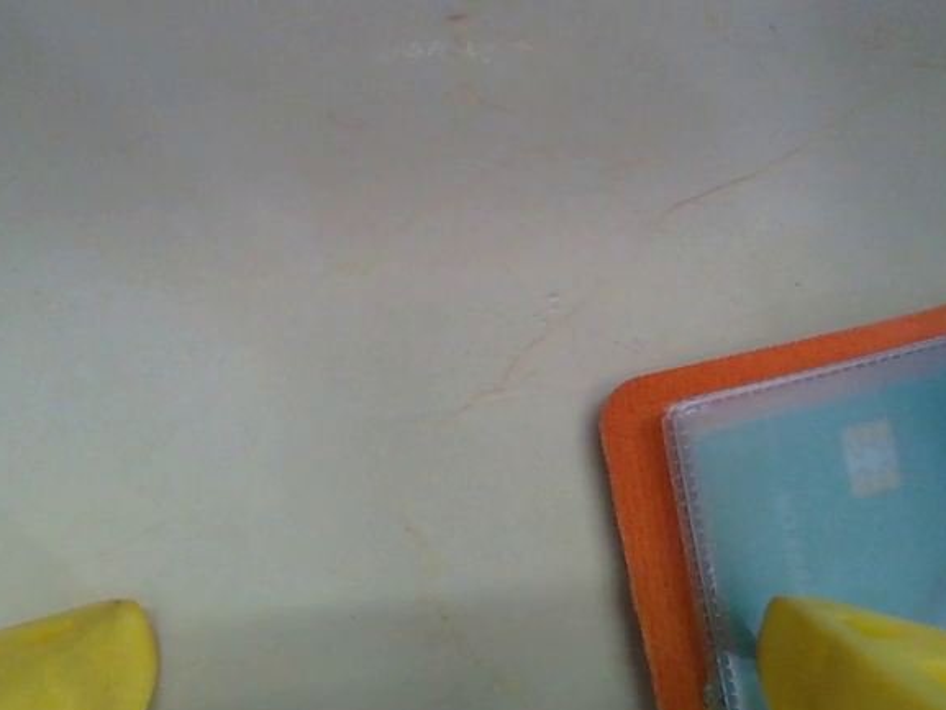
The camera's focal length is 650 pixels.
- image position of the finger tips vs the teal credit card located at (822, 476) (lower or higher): Lower.
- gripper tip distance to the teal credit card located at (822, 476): 6.5 centimeters.
